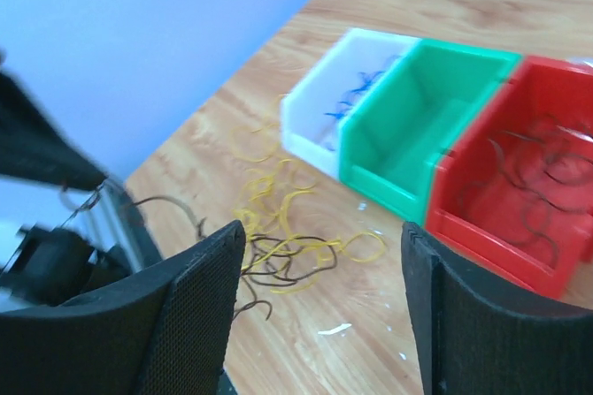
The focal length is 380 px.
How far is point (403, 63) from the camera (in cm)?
41.7
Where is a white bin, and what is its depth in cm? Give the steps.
Position in the image: (318, 107)
Edges: (299, 157), (373, 30)
Span in pixels = sqrt((373 - 299)**2 + (157 - 30)**2) = 147 px
Real span ~ 18.7 cm
Distance from the camera = focal length * real span / span in pixels = 380 * 18.7 / 147 = 48.3 cm
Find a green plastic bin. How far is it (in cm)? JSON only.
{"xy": [413, 116], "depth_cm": 45.3}
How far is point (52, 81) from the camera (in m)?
0.64
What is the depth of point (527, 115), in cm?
36.9
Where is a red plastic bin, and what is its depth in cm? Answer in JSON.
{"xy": [573, 125], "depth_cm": 35.5}
